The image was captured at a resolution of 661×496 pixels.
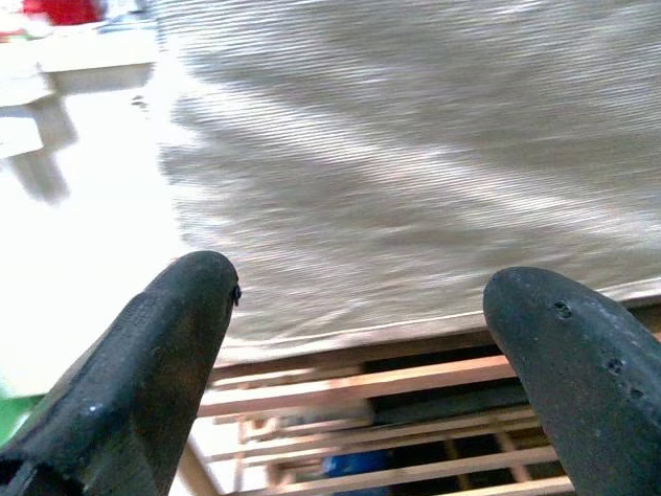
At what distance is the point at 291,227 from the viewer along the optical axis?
8.11 inches

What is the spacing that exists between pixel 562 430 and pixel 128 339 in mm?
76

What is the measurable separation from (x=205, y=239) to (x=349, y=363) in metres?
0.116

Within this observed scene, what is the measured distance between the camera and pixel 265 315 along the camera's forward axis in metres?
0.236

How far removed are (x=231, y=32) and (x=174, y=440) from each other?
0.485 feet

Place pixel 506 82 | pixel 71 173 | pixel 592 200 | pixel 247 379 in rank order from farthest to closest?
pixel 71 173, pixel 247 379, pixel 592 200, pixel 506 82

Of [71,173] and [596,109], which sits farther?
[71,173]

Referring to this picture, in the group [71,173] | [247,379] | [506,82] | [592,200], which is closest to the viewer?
[506,82]

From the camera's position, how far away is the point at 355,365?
10.22 inches

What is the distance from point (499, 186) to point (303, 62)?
0.346ft

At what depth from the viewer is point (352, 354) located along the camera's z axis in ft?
0.836

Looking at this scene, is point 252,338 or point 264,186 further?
point 252,338

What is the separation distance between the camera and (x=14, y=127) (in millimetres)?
621

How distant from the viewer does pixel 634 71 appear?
17.0cm

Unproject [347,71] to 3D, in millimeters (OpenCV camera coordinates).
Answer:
(7, -71, 166)

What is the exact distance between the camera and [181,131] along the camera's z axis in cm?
18.6

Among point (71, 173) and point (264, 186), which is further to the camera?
point (71, 173)

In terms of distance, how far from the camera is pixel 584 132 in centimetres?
18.4

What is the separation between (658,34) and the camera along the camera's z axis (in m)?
0.163

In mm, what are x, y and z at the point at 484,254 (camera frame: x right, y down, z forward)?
(80, 3, 217)

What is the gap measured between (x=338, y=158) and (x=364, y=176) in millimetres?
15

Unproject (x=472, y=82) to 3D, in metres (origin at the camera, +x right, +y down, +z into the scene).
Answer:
(0.058, -0.068, 0.169)

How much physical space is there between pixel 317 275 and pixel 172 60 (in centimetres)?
12.1
